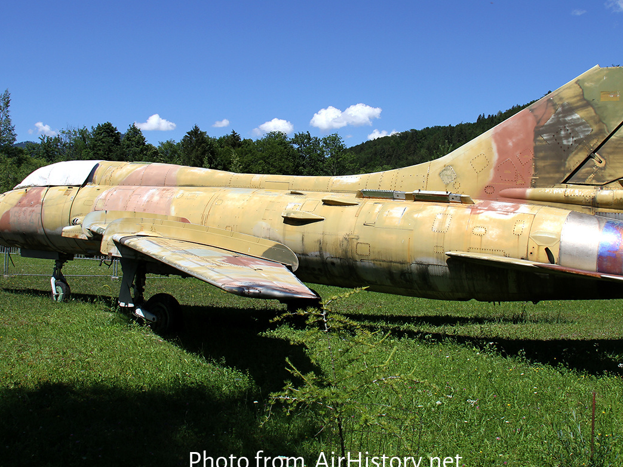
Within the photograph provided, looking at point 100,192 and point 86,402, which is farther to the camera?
point 100,192

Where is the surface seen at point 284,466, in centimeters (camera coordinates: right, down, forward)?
(-25, 223, 494)

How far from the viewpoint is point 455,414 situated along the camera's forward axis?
623 centimetres

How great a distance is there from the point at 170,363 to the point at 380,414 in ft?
15.4

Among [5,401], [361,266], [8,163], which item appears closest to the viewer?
[5,401]

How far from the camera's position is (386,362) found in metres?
4.02

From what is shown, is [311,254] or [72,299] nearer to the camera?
[311,254]

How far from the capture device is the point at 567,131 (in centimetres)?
926

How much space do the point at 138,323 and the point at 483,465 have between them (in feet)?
25.7

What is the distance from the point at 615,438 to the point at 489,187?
517 centimetres

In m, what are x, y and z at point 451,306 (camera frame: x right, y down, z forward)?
(4.32, 2.24, 15.52)

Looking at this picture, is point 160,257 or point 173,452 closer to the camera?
point 173,452

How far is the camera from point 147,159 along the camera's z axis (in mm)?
74362

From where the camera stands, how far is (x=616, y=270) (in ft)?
25.4

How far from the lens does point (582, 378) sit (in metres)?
7.82

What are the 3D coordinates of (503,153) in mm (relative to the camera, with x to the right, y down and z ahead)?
(3736, -1550, 9678)

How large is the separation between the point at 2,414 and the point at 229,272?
3314mm

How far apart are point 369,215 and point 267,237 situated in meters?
2.21

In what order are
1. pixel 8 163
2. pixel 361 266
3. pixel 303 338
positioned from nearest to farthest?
pixel 303 338, pixel 361 266, pixel 8 163

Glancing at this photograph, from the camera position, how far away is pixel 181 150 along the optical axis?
6830 cm

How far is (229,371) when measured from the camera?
7.78 m

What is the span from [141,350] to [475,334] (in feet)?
22.9

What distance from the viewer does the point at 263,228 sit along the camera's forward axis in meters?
10.7
